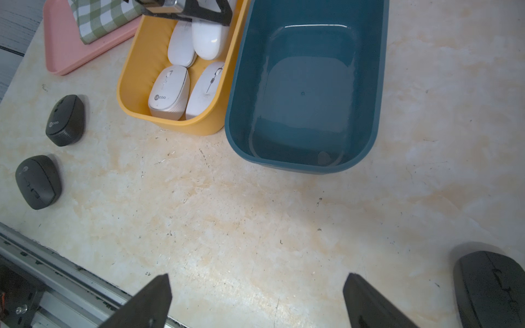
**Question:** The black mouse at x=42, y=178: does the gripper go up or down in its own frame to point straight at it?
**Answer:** down

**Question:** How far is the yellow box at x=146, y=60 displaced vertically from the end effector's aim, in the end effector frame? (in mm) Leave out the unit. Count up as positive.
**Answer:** 105

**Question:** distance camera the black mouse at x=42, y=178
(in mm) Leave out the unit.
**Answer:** 307

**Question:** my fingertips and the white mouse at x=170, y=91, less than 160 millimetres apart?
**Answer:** no

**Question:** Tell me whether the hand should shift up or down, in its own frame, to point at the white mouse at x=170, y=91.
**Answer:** up

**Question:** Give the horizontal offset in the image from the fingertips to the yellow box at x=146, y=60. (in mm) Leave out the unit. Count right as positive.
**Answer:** -174

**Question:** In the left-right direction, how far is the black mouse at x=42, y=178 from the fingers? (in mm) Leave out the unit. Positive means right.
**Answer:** -364

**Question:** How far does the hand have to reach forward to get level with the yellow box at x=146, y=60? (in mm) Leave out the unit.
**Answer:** 259

